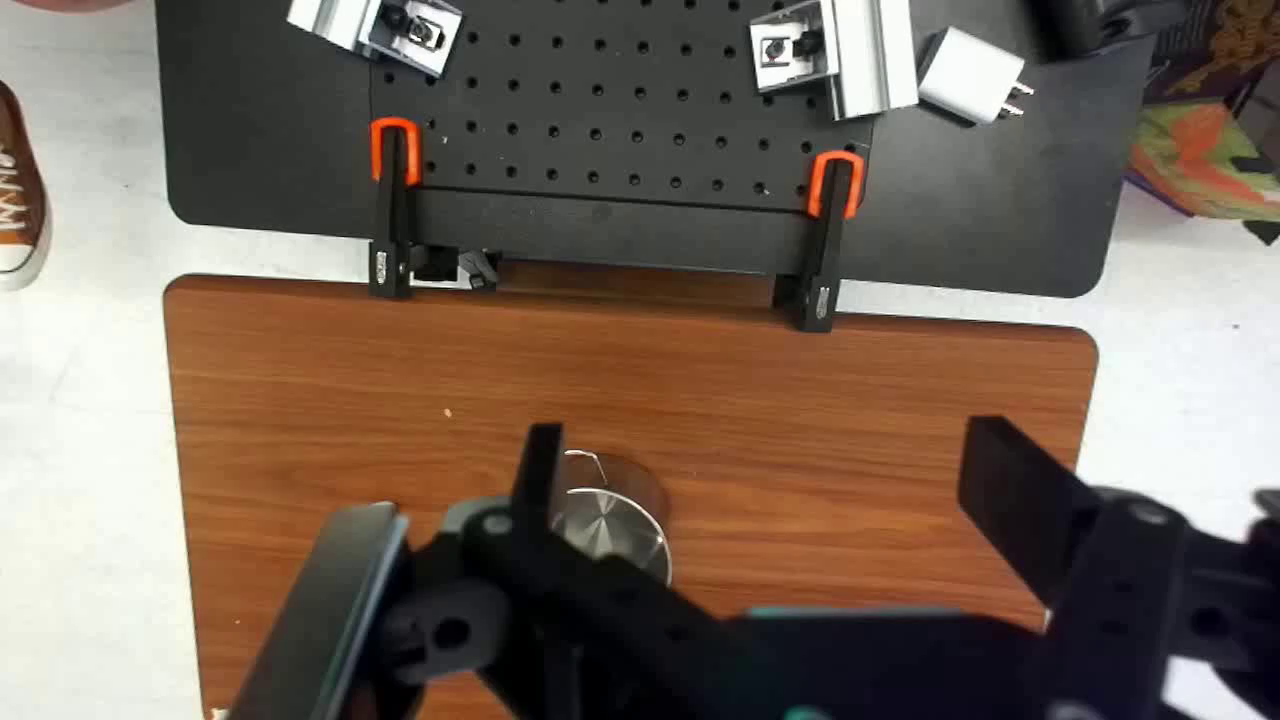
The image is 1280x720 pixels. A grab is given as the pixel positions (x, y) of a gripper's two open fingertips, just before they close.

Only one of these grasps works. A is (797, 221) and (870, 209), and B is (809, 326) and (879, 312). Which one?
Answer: A

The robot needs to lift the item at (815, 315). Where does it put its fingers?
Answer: [[790, 239], [854, 248]]

